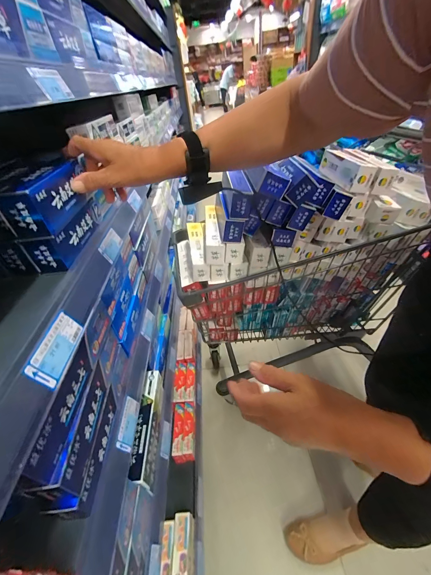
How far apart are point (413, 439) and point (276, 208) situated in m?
0.451

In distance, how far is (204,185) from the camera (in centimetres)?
41.3

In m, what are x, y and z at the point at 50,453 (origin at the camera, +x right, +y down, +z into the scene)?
(-0.177, 0.178, 0.262)

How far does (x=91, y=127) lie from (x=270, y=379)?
0.517 meters

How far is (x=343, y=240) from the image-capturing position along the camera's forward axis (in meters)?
0.625

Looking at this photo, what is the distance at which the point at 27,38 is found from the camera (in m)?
0.298

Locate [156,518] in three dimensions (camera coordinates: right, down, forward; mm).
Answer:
(-125, 489, 516)

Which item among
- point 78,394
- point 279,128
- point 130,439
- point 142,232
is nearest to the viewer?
point 78,394

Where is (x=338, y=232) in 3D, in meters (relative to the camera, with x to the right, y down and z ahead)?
(0.305, -0.137, 0.604)

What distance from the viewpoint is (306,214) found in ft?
1.731

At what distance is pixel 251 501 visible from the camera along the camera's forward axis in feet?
3.318

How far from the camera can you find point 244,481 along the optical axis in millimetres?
1097

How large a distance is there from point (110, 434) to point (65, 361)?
0.178 metres

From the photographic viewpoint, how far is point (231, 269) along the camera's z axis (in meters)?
0.606

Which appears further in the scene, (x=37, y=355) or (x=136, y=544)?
(x=136, y=544)

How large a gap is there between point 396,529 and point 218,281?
0.708 metres

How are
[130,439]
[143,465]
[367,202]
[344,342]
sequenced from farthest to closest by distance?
[344,342]
[367,202]
[143,465]
[130,439]

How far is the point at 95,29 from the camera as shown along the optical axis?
554mm

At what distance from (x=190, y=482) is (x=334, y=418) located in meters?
0.724

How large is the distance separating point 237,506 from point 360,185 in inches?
49.11

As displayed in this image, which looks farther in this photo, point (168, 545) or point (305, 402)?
point (168, 545)

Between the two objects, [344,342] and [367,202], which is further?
[344,342]

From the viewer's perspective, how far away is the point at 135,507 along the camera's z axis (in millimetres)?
436
